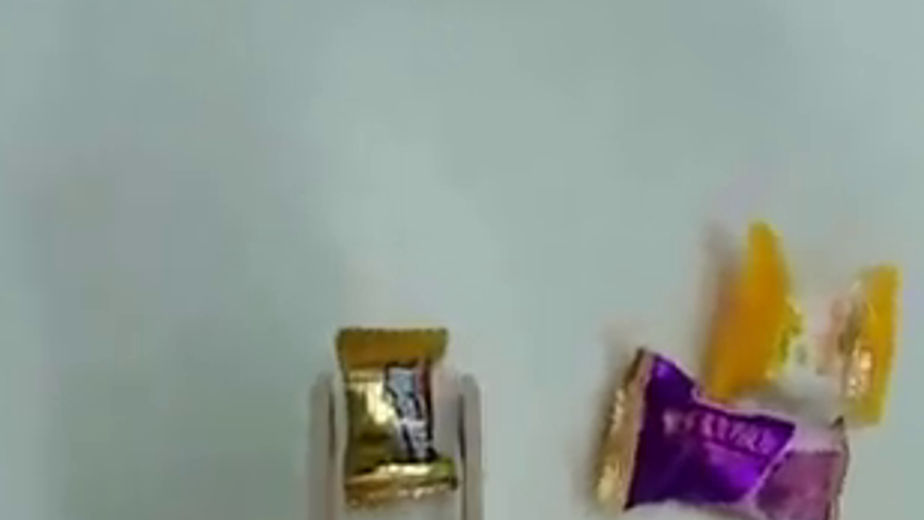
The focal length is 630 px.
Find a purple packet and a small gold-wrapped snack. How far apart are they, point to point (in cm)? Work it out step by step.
Purple packet: at (683, 449), depth ≈ 14.4 cm
Small gold-wrapped snack: at (393, 458), depth ≈ 14.1 cm
Offset across the image ≈ 7.3 cm
Depth offset = 14.4 − 14.1 = 0.3 cm
Straight-line distance = √(offset across the image² + depth offset²) = √(7.3² + 0.3²) = 7.3 cm
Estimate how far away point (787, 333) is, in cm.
15.1
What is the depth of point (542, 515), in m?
0.15
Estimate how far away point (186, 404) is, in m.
0.15
